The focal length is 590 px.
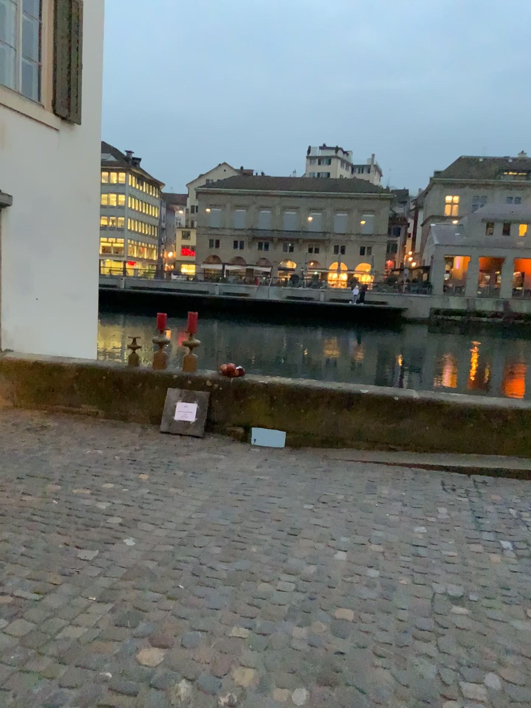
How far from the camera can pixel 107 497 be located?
12.6ft

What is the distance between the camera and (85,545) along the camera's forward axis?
10.2ft

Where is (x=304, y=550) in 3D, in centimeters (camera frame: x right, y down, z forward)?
(22, 111, 319)

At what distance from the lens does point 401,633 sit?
2412 mm

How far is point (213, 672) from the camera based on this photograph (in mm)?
2076

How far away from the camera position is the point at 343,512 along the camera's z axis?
3846 millimetres

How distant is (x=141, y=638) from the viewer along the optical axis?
2.25 metres

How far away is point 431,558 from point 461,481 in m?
1.85

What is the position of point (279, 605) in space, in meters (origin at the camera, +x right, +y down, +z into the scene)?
(0.07, 1.14, 2.58)

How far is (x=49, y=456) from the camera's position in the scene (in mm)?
4672

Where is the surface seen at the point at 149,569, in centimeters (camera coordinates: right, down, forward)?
(-56, 109, 287)

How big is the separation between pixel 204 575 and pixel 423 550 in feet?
4.13

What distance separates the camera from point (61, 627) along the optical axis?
233 centimetres

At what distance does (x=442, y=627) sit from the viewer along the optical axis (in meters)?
2.47

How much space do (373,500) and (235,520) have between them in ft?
3.54
